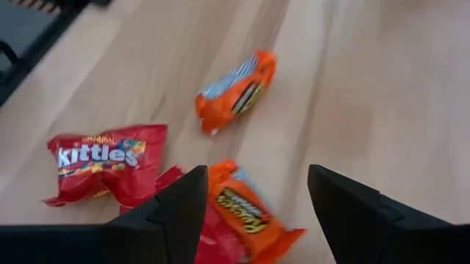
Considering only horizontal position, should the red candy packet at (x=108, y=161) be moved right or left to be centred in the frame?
Right
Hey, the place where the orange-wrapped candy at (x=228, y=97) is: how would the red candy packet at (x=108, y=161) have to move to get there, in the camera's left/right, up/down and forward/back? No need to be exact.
Right: 7 cm, up: 4 cm, forward: 2 cm
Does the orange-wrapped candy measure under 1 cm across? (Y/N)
N
